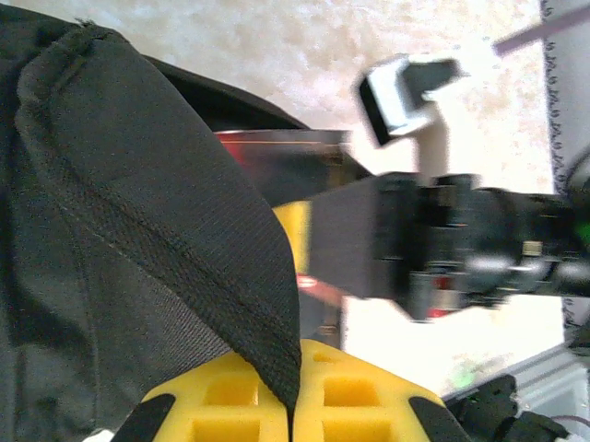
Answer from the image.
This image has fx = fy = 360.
(1) Which one is farther, camera-wise: the surface at column 303, row 81 or the surface at column 88, row 329?
a. the surface at column 303, row 81 b. the surface at column 88, row 329
Solution: a. the surface at column 303, row 81
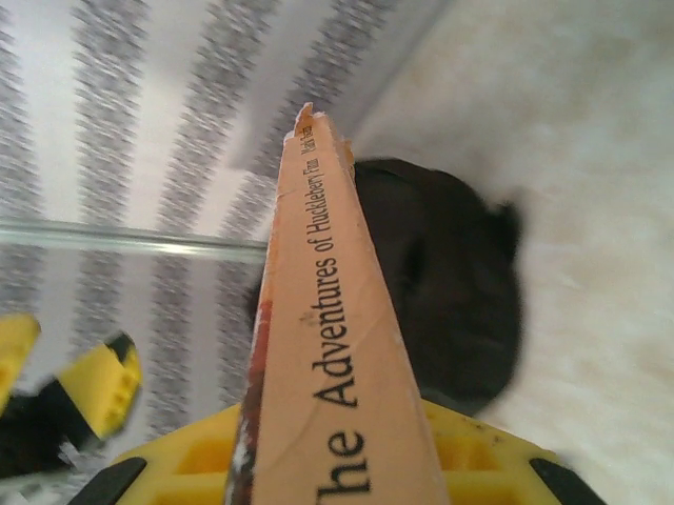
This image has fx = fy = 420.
(2) Which one is farther, camera-wise: the surface at column 329, row 394 or the surface at column 436, row 259?
a. the surface at column 436, row 259 b. the surface at column 329, row 394
Solution: a. the surface at column 436, row 259
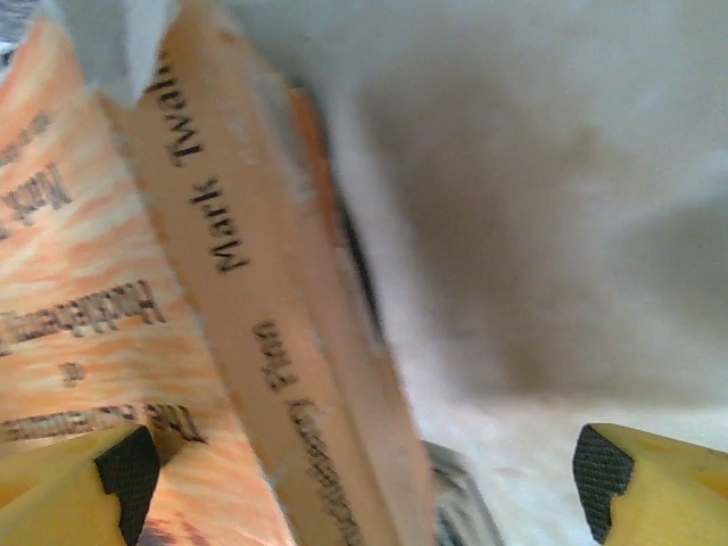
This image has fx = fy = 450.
(3) Which one is farther, camera-wise: the surface at column 685, row 357 or the surface at column 667, row 530?
a. the surface at column 667, row 530 b. the surface at column 685, row 357
Solution: b. the surface at column 685, row 357
